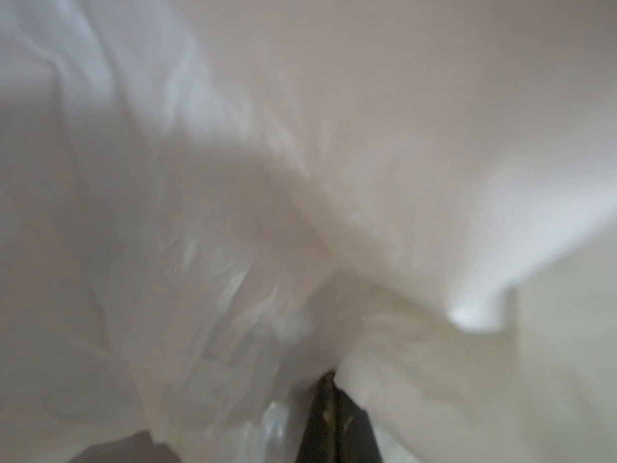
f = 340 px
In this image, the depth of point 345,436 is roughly seventy-three millimetres.
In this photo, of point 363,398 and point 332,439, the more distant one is point 363,398.
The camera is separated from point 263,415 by ninety-three millimetres.
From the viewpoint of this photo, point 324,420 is seventy-nine millimetres away.
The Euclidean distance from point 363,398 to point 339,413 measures twenty-two millimetres.
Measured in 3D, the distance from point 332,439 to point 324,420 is five millimetres.
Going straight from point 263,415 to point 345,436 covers twenty-eight millimetres.
